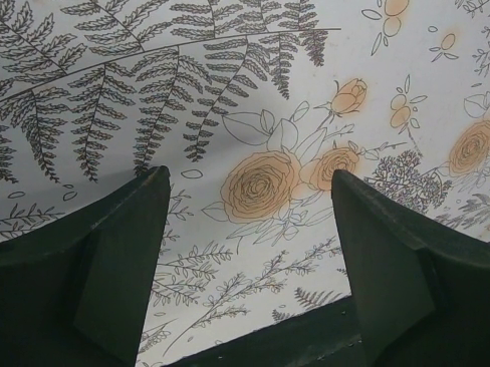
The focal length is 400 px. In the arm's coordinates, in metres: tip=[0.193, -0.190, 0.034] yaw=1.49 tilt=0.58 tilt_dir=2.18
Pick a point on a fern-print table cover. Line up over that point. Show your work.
Fern-print table cover: at (257, 40)
Where the gripper would land: (229, 153)
Error right in the picture ≈ 0.011 m
Error up in the picture ≈ 0.047 m
Picture right, in the arm's axes = (cos(yaw), sin(yaw)) = (cos(1.49), sin(1.49)) = (0.081, 0.997)
Picture up, in the arm's axes = (-sin(yaw), cos(yaw)) = (-0.997, 0.081)
Move = error right * picture right + error up * picture up = 0.011 * (0.081, 0.997) + 0.047 * (-0.997, 0.081) = (-0.046, 0.015) m
Target = tip + move = (0.193, -0.190) + (-0.046, 0.015) = (0.147, -0.175) m
Length of the move = sqrt((-0.046)^2 + 0.015^2) = 0.048 m
Lined up before moving (within 0.02 m)? 0.048 >= 0.02, so no
